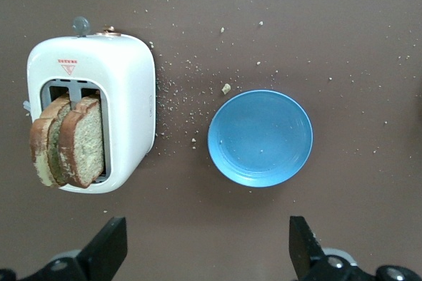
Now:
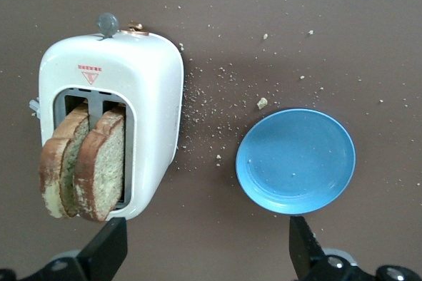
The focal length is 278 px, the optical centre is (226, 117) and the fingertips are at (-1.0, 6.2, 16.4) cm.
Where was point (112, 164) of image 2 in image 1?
[91, 139]
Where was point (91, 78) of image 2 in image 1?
[69, 70]
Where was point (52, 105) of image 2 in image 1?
[39, 95]
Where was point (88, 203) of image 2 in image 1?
[71, 168]
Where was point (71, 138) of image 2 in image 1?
[55, 117]
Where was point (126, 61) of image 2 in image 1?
[97, 54]
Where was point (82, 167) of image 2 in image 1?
[64, 137]
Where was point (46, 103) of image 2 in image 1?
[34, 94]
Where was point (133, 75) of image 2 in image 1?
[103, 65]
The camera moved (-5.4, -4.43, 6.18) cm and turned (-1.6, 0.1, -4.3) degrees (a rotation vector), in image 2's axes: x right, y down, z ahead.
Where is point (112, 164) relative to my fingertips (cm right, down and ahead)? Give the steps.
Same point in image 1: (91, 139)
Lens distortion: small
With the camera's turn undone = (91, 139) rotated by (1.6, -0.1, 4.3) degrees = (90, 121)
Disparity in y = 121 - 164 = -43 px
Pixels from centre = 121 - 117 = 4 px
Depth = (focal length * move down - pixels from centre * move ahead) / disparity = (278 * (-4.43) - 4 * 6.18) / (-43) = (-1231.54 - 24.72) / (-43) = -1256.26 / (-43) = 29.2 cm
Right of the camera = (x - centre x) * depth / focal length = (112 - 226) * 29.2 / 278 = -12.0 cm
Down from the camera = (y - centre y) * depth / focal length = (164 - 117) * 29.2 / 278 = 4.9 cm
Offset = (right, down, depth) - fingertips = (-12.0, 4.9, 29.2) - (-1.0, 6.2, 16.4) = (-11.0, -1.3, 12.8) cm
Between the fingers? no
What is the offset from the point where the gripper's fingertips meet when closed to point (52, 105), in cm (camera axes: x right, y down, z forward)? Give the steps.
Same point in image 1: (39, 95)
Lens distortion: small
With the camera's turn undone = (39, 95) rotated by (1.6, -0.1, 4.3) degrees = (40, 73)
Disparity in y = 73 - 105 = -32 px
Pixels from centre = 73 - 117 = -44 px
Depth = (focal length * move down - pixels from centre * move ahead) / disparity = (278 * (-4.43) - (-44) * 6.18) / (-32) = (-1231.54 - (-271.92)) / (-32) = -959.62 / (-32) = 30.0 cm
Right of the camera ≈ -19.1 cm
Down from the camera ≈ -1.3 cm
Offset = (right, down, depth) - fingertips = (-19.1, -1.3, 30.0) - (-1.0, 6.2, 16.4) = (-18.1, -7.5, 13.6) cm
Between the fingers? no
